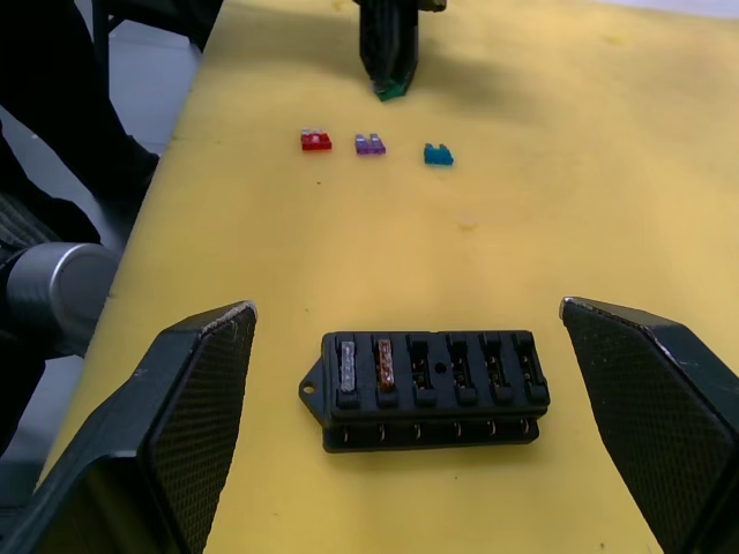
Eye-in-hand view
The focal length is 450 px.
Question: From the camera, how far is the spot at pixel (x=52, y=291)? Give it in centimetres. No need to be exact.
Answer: 33 centimetres

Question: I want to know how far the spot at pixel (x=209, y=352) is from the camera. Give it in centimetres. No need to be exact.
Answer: 8 centimetres

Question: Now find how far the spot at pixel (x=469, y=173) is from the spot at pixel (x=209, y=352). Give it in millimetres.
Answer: 251 millimetres

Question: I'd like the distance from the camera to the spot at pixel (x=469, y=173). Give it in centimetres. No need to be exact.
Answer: 29 centimetres

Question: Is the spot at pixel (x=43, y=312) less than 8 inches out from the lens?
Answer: no

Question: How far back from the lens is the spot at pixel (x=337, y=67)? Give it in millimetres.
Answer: 337 millimetres

